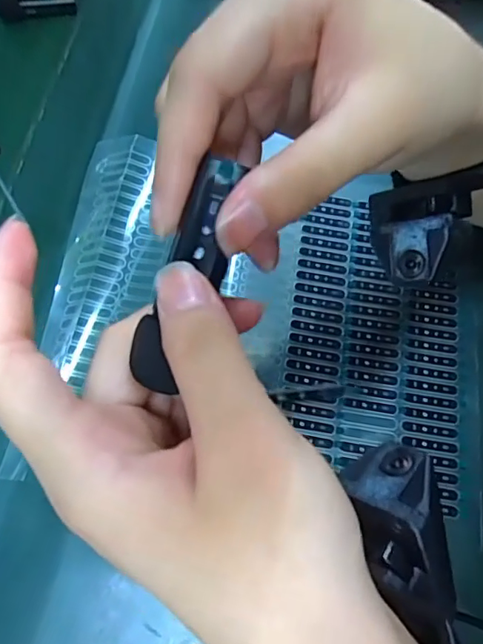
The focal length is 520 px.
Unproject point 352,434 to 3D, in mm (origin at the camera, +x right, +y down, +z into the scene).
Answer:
(65, 67, 306)

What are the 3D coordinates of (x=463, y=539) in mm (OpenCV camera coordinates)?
(123, 122, 286)

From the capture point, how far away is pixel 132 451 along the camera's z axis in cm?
11.1

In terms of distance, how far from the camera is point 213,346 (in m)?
0.117

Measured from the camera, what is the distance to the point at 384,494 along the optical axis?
161 mm

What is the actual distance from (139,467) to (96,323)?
0.686ft

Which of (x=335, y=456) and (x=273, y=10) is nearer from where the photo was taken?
(x=273, y=10)

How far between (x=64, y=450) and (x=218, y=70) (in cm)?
9.4

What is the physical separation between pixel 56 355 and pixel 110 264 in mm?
64

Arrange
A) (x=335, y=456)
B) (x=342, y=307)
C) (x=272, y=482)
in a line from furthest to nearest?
1. (x=342, y=307)
2. (x=335, y=456)
3. (x=272, y=482)

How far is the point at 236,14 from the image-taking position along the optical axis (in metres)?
0.127

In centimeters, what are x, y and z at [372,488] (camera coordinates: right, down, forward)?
(4.2, 5.4, 16.4)

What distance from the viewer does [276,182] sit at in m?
0.128

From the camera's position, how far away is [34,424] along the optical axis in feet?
0.362

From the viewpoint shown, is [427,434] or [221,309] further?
[427,434]

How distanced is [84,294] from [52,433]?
21.2 cm

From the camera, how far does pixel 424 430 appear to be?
1.017ft

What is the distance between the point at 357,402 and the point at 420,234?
12.8cm

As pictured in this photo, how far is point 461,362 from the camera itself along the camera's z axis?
0.329 meters

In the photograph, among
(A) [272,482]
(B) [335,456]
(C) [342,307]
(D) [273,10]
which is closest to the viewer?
(A) [272,482]

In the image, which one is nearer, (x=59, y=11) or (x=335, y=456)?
(x=335, y=456)

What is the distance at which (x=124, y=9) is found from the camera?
1.450 ft

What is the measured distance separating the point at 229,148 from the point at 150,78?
11.69 inches
